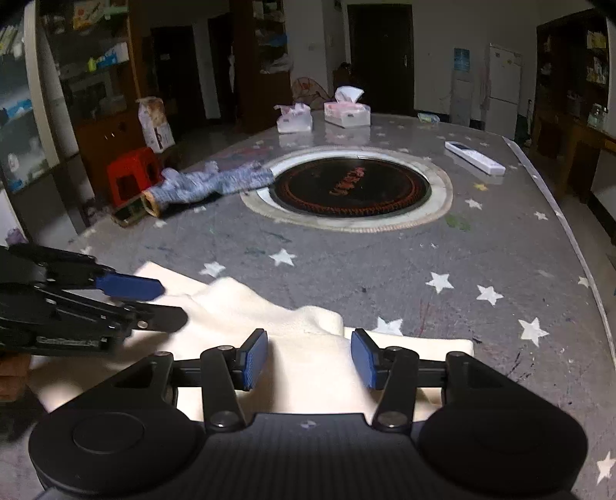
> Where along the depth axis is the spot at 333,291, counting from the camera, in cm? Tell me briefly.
Looks like 22.6 centimeters.
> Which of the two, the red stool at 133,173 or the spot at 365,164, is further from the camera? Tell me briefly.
My answer is the red stool at 133,173.
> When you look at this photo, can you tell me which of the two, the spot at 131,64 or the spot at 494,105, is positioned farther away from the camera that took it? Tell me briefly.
Farther: the spot at 494,105
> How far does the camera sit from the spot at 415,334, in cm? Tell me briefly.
I'd say 18.7 centimeters.
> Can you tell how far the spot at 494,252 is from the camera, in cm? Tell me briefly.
That's 24.9 centimeters.
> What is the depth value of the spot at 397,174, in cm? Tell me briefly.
It's roughly 41.6 centimeters from the lens.
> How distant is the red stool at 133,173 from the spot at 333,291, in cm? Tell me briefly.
190.1 centimeters or so.
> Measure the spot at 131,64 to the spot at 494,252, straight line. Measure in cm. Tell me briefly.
260.7 centimeters or so.
